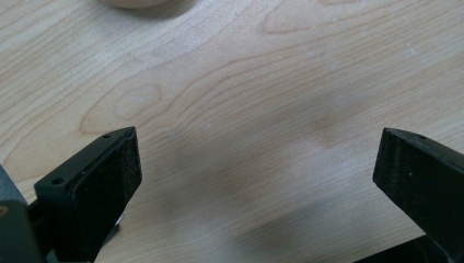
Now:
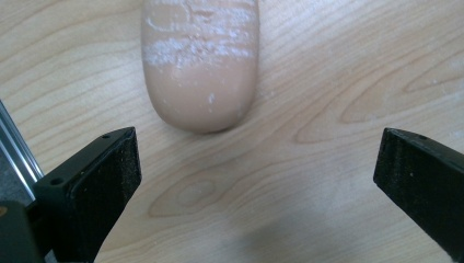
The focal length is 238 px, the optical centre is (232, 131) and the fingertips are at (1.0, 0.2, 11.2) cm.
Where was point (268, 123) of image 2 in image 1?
[227, 4]
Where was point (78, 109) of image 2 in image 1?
out of view
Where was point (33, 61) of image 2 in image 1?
out of view
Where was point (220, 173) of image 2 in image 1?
[167, 75]
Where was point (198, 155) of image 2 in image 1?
[142, 48]
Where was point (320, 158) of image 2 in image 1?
[294, 53]
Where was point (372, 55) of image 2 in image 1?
out of view
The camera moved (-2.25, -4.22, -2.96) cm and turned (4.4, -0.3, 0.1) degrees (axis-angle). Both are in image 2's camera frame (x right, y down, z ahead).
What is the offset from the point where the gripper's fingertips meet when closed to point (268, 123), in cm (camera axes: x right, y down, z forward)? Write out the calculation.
Match in image 1: (227, 4)
Lens distortion: small
Corrected for the turn = (227, 4) rotated by (-4.4, 0.3, -0.1) degrees = (228, 27)
Shift in y = 27 - 123 = -96 px
Pixels from centre = 27 - 131 = -104 px
Depth = (focal length · move down - pixels from centre · move ahead) / shift = (238 · (-4.22) - (-104) · (-2.96)) / (-96) = (-1004.36 - 307.84) / (-96) = -1312.2 / (-96) = 13.7 cm
Right of the camera = (x - centre x) · depth / focal length = (268 - 232) · 13.7 / 238 = 2.1 cm
Down from the camera = (y - centre y) · depth / focal length = (123 - 131) · 13.7 / 238 = -0.5 cm
From the fingertips = (right, down, depth) - fingertips = (2.1, -0.5, 13.7) - (1.0, 0.2, 11.2) = (1.1, -0.7, 2.5) cm
Would the fingertips close on that exact spot? no
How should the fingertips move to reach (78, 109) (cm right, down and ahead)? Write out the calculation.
Match in image 1: out of view, so can't triangulate
Estimated depth ≈ 13.9 cm
Right of the camera = (x - centre x) · depth / focal length = (78 - 232) · 13.9 / 238 = -9.0 cm
Down from the camera = (y - centre y) · depth / focal length = (109 - 131) · 13.9 / 238 = -1.3 cm
From the fingertips = (right, down, depth) - fingertips = (-9.0, -1.3, 13.9) - (1.0, 0.2, 11.2) = (-10.0, -1.5, 2.7) cm
Would the fingertips close on that exact spot? no
